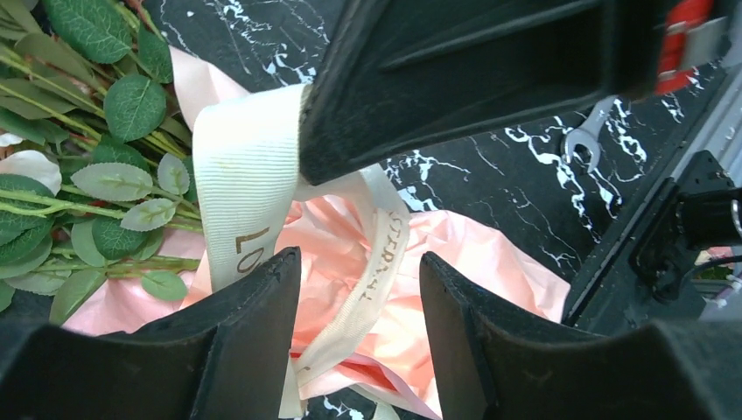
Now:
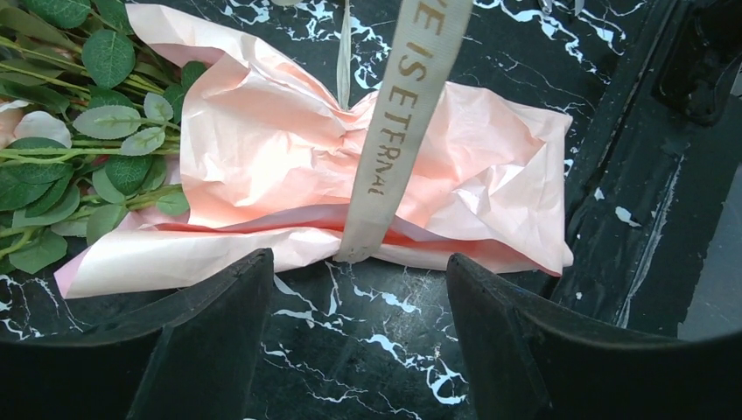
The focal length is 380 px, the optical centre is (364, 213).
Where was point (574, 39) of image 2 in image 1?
[580, 193]
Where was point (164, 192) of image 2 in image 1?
[152, 265]
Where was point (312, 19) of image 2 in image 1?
hidden
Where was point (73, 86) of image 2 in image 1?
[82, 127]
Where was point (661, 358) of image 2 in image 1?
on the gripper
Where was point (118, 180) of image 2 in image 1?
[104, 244]
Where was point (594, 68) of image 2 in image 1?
[590, 225]
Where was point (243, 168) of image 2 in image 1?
hidden
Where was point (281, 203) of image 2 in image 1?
hidden
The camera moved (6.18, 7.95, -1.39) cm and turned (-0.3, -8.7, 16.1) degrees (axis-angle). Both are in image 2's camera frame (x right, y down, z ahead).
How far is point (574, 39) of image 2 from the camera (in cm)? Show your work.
In image 1: (580, 193)
Lens distortion: small
With the camera's turn undone = (580, 193) rotated by (0.3, 8.7, -16.1) degrees = (647, 115)
Parallax in y = 115 - 39 = 76 px
Pixels from centre = 115 - 213 = -98 px
Depth = (focal length * move down - pixels from centre * move ahead) / parallax = (380 * 7.95 - (-98) * (-1.39)) / 76 = (3021 - 136.22) / 76 = 2884.78 / 76 = 38.0 cm
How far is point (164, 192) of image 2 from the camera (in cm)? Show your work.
In image 1: (152, 265)
Lens distortion: small
With the camera's turn undone = (152, 265) rotated by (0.3, 8.7, -16.1) degrees = (242, 305)
Parallax in y = 305 - 192 = 113 px
Pixels from centre = 305 - 213 = 92 px
Depth = (focal length * move down - pixels from centre * move ahead) / parallax = (380 * 7.95 - 92 * (-1.39)) / 113 = (3021 - (-127.88)) / 113 = 3148.88 / 113 = 27.9 cm
